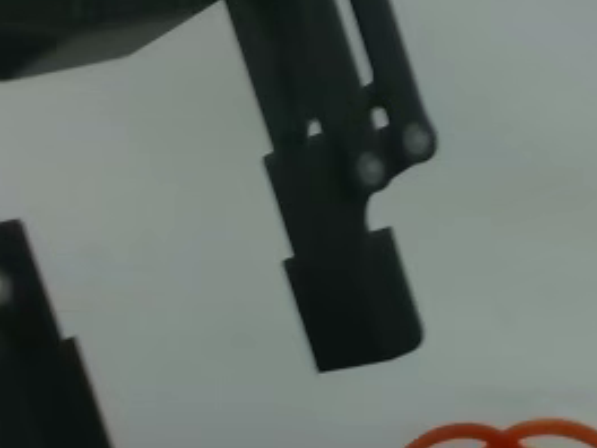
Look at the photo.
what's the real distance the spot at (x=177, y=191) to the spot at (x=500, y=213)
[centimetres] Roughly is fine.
9

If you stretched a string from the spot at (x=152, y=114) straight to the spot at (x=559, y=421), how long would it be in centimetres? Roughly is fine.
14

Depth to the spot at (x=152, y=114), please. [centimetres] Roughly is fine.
39

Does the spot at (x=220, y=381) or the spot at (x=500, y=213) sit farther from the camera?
spot at (x=500, y=213)

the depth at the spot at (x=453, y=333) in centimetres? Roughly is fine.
36

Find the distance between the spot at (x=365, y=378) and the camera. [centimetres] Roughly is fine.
34

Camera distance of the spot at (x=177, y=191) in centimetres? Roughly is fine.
37

